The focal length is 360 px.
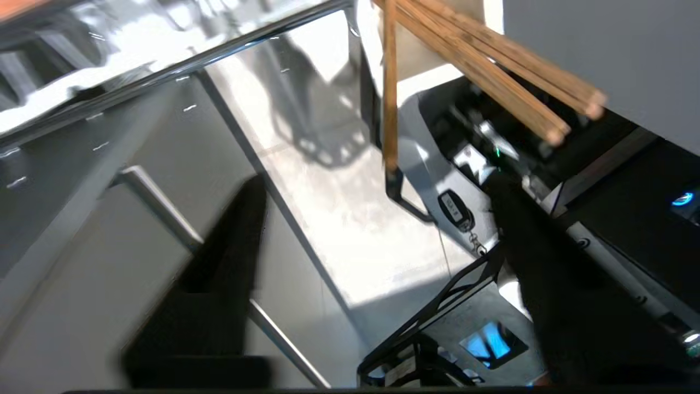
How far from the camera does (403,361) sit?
0.408m

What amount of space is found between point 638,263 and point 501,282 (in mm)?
115

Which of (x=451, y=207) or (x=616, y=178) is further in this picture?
(x=451, y=207)

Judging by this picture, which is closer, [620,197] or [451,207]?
[620,197]

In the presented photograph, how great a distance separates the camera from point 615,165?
1.078 ft

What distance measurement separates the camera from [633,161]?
1.058 feet

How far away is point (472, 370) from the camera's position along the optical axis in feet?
1.333

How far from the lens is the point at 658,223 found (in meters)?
0.308

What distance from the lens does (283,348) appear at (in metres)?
0.620

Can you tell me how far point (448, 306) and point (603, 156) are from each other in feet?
0.695

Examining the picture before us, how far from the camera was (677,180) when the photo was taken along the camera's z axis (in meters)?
0.307

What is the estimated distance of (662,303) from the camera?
32.3 cm

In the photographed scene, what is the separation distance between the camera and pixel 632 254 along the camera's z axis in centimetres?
31.2

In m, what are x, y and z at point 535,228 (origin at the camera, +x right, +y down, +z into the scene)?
(0.054, 0.008, 0.103)

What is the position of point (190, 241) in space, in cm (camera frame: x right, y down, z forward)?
(-20.8, 5.1, 46.6)

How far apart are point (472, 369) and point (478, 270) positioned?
4.81 inches

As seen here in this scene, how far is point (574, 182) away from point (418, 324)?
0.219 m

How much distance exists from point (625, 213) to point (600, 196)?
2.5 centimetres

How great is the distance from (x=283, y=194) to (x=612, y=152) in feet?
2.595

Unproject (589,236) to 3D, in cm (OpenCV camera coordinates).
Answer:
(21.9, 3.1, 32.3)
